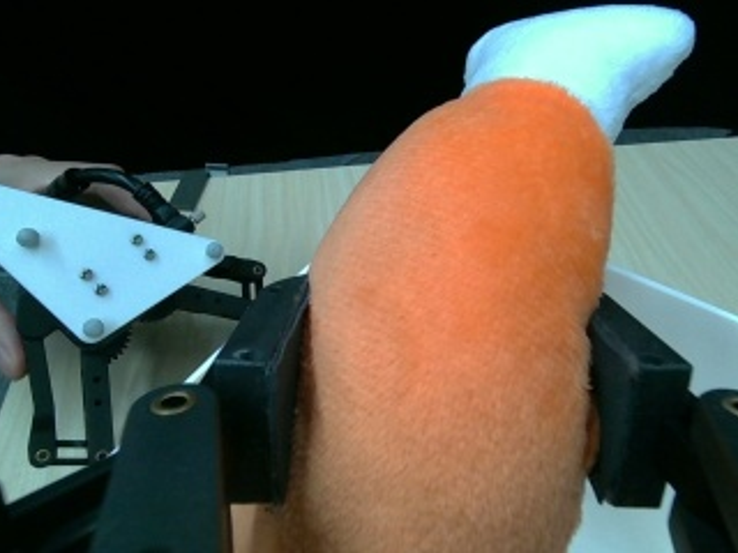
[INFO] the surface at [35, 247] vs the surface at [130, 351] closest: surface at [35, 247]
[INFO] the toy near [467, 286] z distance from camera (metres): 0.074
